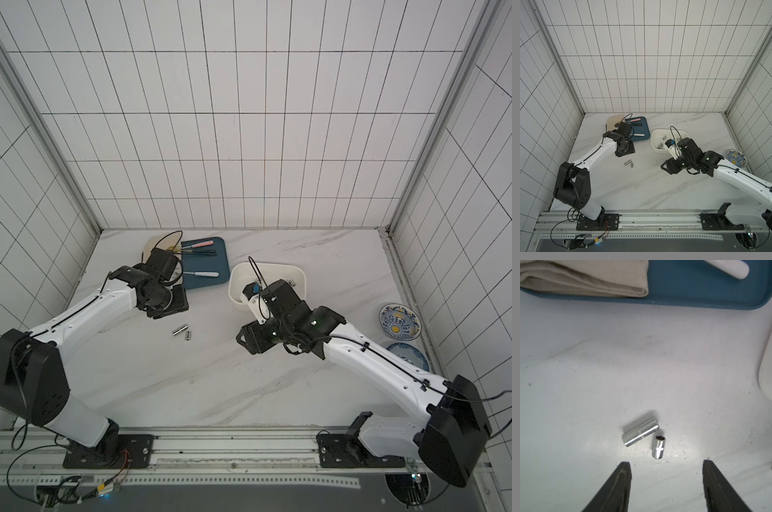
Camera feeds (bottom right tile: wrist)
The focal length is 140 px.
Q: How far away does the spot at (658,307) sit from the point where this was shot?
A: 17.0 cm
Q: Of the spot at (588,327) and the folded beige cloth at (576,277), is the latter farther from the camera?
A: No
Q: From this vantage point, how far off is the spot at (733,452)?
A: 21.4 cm
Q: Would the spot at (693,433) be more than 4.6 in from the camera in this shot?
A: Yes
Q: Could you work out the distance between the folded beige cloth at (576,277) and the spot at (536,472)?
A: 21.2 cm
